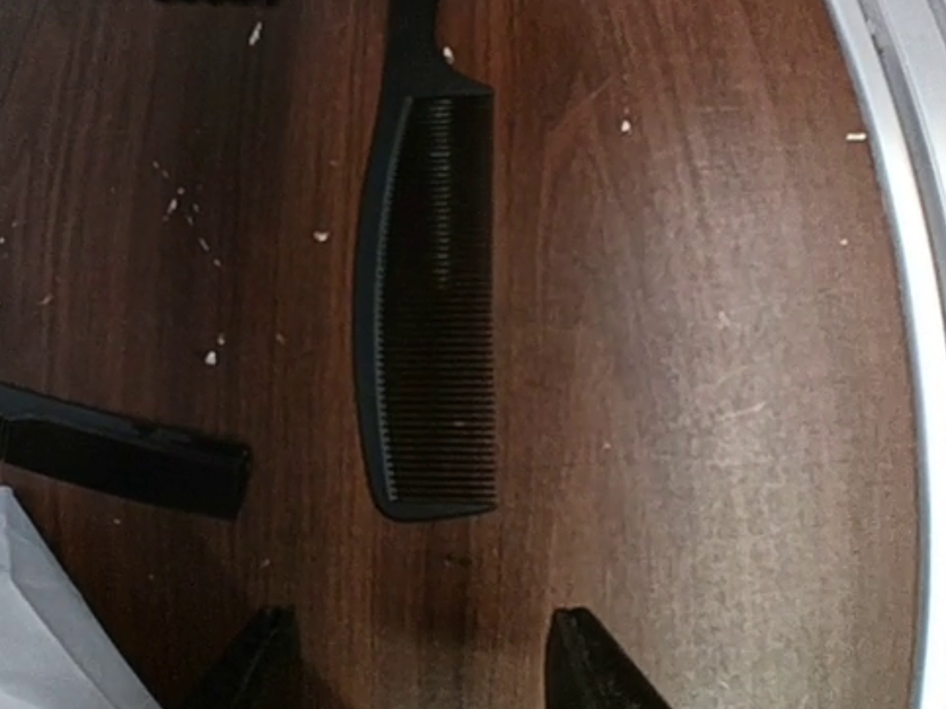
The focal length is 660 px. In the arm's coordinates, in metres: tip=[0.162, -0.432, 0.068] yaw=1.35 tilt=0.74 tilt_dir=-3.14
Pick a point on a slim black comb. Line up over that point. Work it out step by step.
Slim black comb: at (67, 441)
Spot straight below the gripper: (470, 590)
Gap right in the image ~ -0.118 m
Gap up in the image ~ 0.033 m
Image right, in the arm's axes = (cos(yaw), sin(yaw)) = (cos(1.35), sin(1.35)) = (0.219, 0.976)
Image up, in the arm's axes = (-sin(yaw), cos(yaw)) = (-0.976, 0.219)
Move = gap right * image right + gap up * image up = -0.118 * (0.219, 0.976) + 0.033 * (-0.976, 0.219) = (-0.058, -0.108) m
Goal = tip + move = (0.162, -0.432) + (-0.058, -0.108) = (0.104, -0.540) m
Distance to move = sqrt((-0.058)**2 + (-0.108)**2) = 0.123 m
Lined up before moving (within 0.02 m)? 0.123 >= 0.02, so no
